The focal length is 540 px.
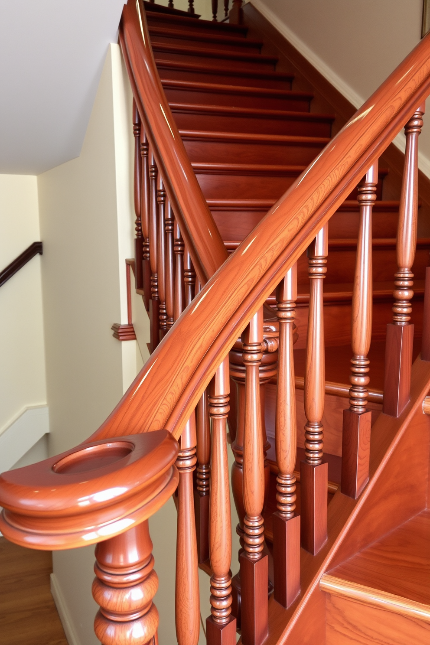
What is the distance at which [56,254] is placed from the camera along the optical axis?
313 cm

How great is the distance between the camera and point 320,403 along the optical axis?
3.57 feet

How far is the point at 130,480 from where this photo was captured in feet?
1.97

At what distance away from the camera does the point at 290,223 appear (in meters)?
0.98

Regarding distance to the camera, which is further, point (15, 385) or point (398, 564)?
point (15, 385)

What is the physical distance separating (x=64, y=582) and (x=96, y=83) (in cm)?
286

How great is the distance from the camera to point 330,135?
3.13 metres

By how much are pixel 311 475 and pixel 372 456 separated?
0.20 meters

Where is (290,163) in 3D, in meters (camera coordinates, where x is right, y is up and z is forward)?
(0.39, 0.83, 2.81)

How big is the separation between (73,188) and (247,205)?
97 centimetres

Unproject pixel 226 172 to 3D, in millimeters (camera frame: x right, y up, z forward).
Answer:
(54, 676, 2436)

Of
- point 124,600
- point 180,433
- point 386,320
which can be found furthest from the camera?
point 386,320

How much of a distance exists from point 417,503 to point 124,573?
0.92m

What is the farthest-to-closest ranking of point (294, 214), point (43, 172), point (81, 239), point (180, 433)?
1. point (43, 172)
2. point (81, 239)
3. point (294, 214)
4. point (180, 433)

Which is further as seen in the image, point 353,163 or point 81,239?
point 81,239

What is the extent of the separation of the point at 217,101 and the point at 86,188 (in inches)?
40.9

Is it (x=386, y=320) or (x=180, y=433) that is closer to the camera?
(x=180, y=433)

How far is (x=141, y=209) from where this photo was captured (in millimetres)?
1935

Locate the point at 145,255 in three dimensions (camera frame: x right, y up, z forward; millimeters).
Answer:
(-252, 242, 1950)

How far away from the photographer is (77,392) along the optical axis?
115 inches

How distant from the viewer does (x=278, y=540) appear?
1043mm

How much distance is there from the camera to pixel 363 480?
1.17 metres

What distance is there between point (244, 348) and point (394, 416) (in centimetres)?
50
